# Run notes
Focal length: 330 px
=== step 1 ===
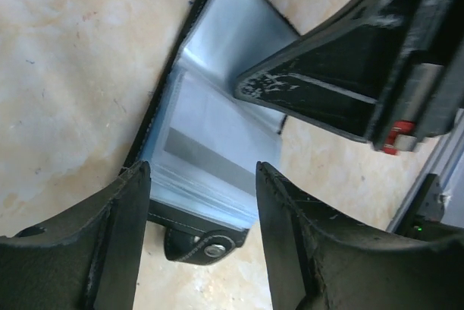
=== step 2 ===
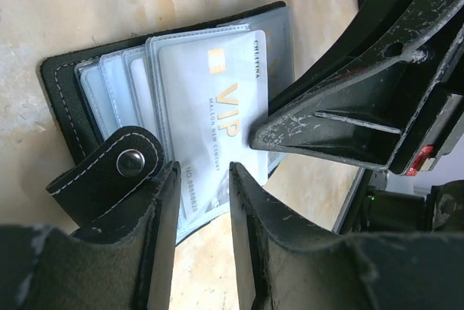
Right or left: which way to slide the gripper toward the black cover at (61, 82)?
Left
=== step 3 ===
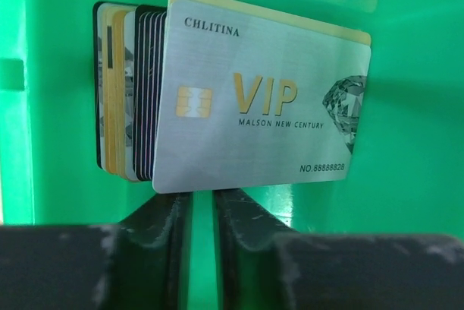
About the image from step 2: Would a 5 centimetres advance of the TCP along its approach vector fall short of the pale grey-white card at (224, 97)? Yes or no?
No
